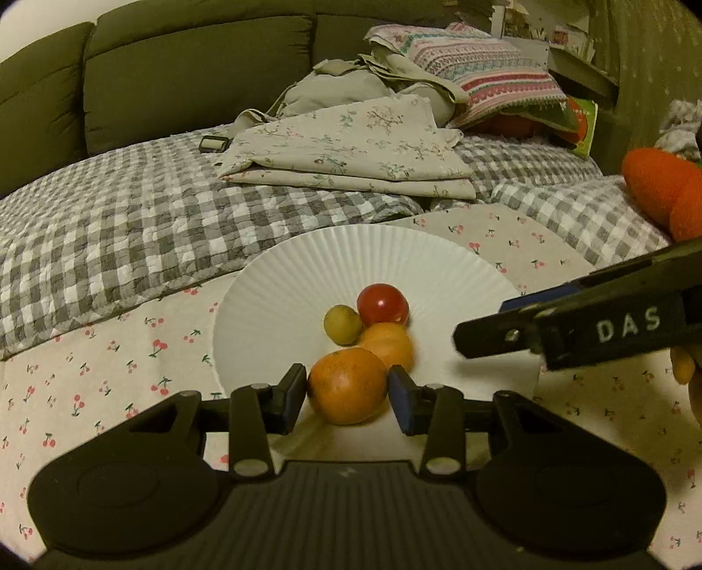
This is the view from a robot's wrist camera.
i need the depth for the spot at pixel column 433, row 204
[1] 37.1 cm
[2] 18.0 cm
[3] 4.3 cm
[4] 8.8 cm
[1] 37.1 cm
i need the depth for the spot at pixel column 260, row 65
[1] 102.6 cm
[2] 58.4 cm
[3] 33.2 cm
[2] 58.4 cm
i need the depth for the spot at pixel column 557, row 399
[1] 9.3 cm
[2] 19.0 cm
[2] 19.0 cm
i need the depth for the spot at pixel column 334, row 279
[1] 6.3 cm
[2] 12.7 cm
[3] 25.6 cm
[3] 25.6 cm
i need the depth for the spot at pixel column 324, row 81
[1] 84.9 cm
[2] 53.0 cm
[2] 53.0 cm
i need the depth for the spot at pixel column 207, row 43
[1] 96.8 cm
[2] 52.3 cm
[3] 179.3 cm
[2] 52.3 cm
